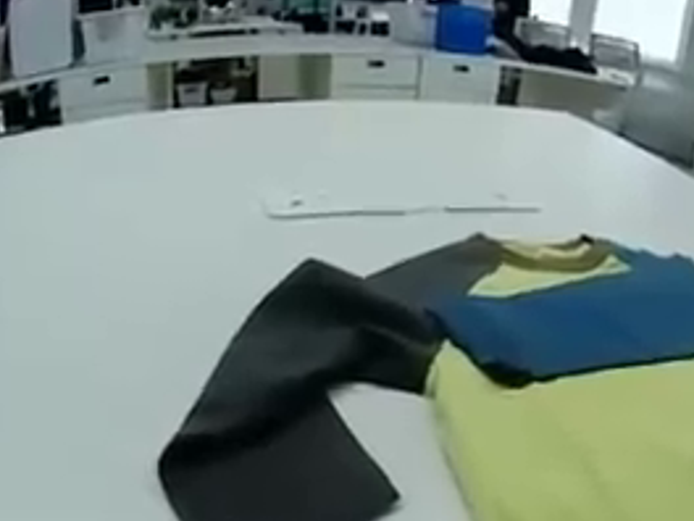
> Not the pixel distance, the real one: how far is point (482, 361) from point (461, 61)?
90.3 in
> Point (429, 351) is how far from point (143, 346)?
Around 7.2 in.
> Depth reading at point (621, 3)?
Looks like 192.1 in.
> Check whether point (411, 232) lies at a greater depth than point (482, 361).
yes
> Tell me whether point (611, 124) is closer to the camera than point (429, 351).
no
> What's the camera's distance to point (143, 346)?
Close to 13.4 in.
